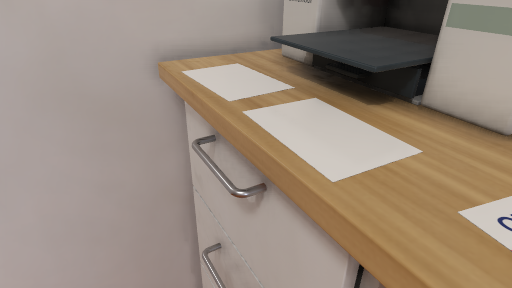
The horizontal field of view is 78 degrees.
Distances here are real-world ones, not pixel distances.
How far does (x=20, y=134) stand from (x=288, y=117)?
44.4cm

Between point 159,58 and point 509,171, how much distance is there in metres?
0.518

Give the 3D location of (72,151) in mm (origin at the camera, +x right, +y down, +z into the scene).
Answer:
(-321, 13, 557)

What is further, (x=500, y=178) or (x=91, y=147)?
(x=91, y=147)

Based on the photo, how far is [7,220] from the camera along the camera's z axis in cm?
55.0

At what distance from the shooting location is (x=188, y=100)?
17.06 inches

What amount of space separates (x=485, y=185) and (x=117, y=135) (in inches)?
21.77

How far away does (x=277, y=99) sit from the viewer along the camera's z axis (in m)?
0.385

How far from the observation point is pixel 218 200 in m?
0.520

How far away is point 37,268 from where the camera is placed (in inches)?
24.19

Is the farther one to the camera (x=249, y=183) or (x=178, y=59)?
(x=178, y=59)

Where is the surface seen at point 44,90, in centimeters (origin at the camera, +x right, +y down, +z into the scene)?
(-33.1, -8.4, 49.8)

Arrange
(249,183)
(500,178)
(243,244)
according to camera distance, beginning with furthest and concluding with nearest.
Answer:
(243,244), (249,183), (500,178)

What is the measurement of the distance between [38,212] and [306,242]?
20.17 inches

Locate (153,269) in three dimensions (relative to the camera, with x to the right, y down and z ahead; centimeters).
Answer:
(-24.6, 30.2, 76.5)

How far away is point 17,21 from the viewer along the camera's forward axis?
447 millimetres

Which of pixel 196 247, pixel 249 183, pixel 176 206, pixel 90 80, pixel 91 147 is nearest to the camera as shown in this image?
pixel 249 183

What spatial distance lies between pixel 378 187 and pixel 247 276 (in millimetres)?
322

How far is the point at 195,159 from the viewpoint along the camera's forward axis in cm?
58.3

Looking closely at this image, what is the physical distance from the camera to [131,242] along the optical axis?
2.297 feet

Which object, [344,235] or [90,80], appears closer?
[344,235]

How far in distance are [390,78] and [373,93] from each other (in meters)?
0.031

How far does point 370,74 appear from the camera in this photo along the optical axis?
40.4 centimetres
